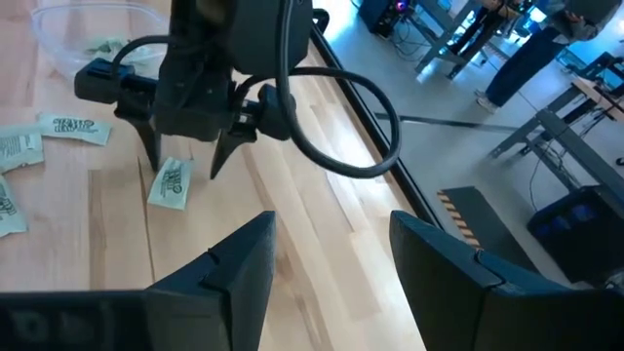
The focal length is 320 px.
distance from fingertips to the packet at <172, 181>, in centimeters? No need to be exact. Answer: 26 centimeters
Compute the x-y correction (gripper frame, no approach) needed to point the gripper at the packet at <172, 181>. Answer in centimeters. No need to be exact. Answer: left 15 centimeters, down 7 centimeters
